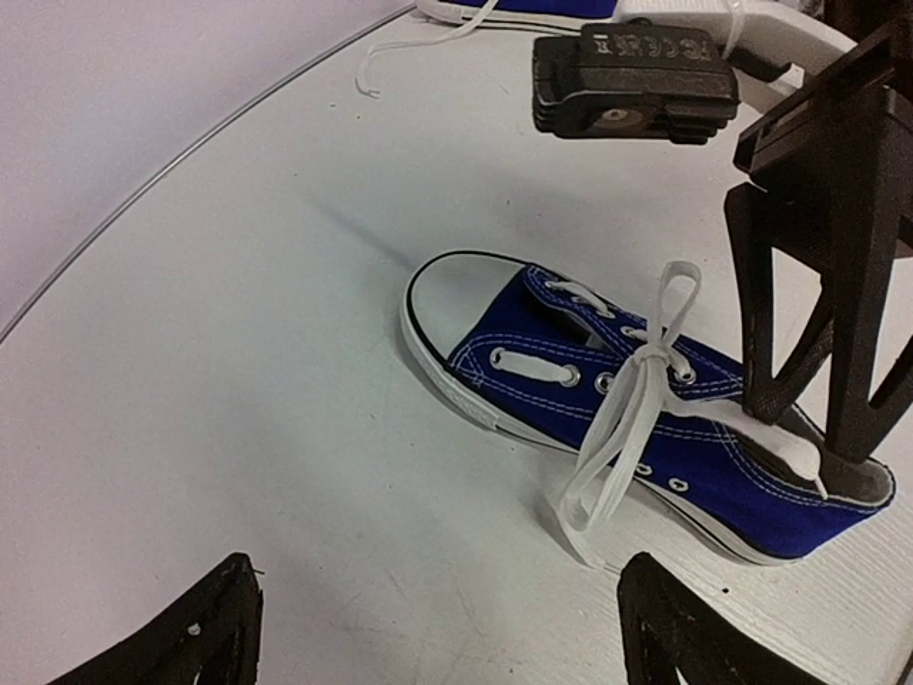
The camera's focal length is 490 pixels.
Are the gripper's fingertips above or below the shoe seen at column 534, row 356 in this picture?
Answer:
below
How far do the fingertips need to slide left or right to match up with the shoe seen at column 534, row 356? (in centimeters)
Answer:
3.8 to the right
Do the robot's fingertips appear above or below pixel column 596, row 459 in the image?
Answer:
below
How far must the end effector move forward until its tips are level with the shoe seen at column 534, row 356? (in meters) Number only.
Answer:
0.122
